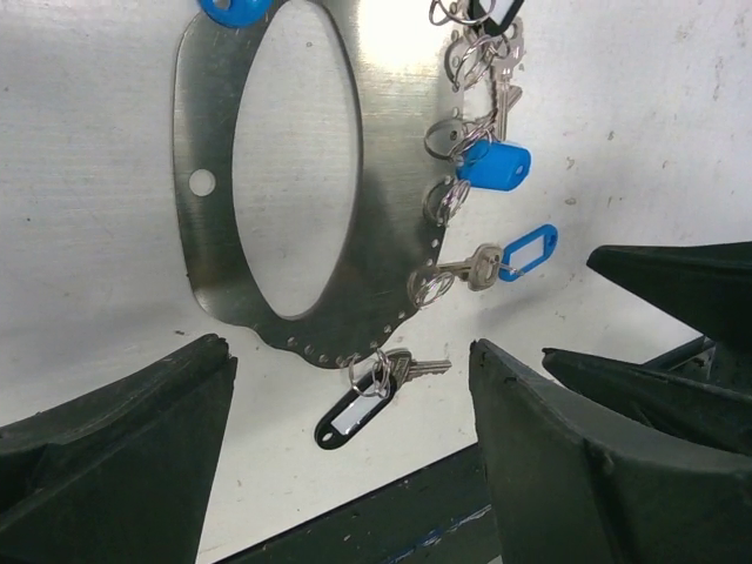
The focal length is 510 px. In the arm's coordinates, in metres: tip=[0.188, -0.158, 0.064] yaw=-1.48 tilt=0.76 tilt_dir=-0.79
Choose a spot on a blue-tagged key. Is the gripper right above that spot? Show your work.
Blue-tagged key: pixel (494, 167)
Going straight down, the gripper lands at: (261, 280)
Error right in the image ~ 0.117 m
Error up in the image ~ 0.030 m
Image right, in the arm's axes = (cos(yaw), sin(yaw)) = (cos(-1.48), sin(-1.48)) = (0.091, -0.996)
Image up, in the arm's axes = (-sin(yaw), cos(yaw)) = (0.996, 0.091)
Move = error right * image right + error up * image up = 0.117 * (0.091, -0.996) + 0.030 * (0.996, 0.091) = (0.041, -0.114) m
Target = tip + move = (0.188, -0.158) + (0.041, -0.114) = (0.229, -0.272) m
Distance to move = sqrt(0.041**2 + (-0.114)**2) = 0.121 m
Lined up (within 0.02 m)? 0.121 >= 0.02, so no
